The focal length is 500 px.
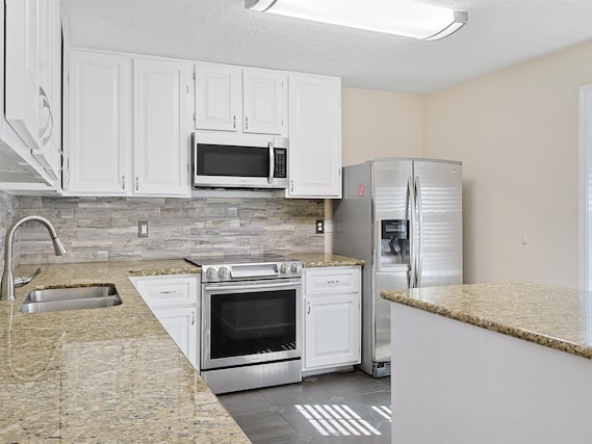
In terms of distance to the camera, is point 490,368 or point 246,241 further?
point 246,241

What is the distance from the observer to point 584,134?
3.23 metres

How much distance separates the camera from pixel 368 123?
15.0 feet

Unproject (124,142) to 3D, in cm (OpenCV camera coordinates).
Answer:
(-120, -55, 350)

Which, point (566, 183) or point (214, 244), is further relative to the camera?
point (214, 244)

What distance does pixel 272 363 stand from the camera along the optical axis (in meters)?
3.60

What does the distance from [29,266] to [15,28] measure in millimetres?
3195

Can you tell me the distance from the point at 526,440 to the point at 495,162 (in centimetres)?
289

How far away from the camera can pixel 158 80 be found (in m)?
3.58

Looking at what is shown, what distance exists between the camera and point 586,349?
4.14 feet

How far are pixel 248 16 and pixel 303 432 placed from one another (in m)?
2.39

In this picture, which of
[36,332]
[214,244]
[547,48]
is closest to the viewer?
[36,332]

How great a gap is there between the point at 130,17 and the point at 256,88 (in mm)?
1165

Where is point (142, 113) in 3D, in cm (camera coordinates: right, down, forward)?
(-109, -76, 353)

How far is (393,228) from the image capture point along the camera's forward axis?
12.4ft

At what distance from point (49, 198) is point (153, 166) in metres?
0.80

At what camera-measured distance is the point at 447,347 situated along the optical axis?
1793 millimetres

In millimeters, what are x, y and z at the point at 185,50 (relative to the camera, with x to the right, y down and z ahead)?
(-761, -1185, 3448)

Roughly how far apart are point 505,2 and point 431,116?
2.12m

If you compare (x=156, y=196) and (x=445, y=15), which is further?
(x=156, y=196)

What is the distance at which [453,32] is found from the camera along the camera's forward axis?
2904mm

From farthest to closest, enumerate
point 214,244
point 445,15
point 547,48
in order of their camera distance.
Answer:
point 214,244, point 547,48, point 445,15

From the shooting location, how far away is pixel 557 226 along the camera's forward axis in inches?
135
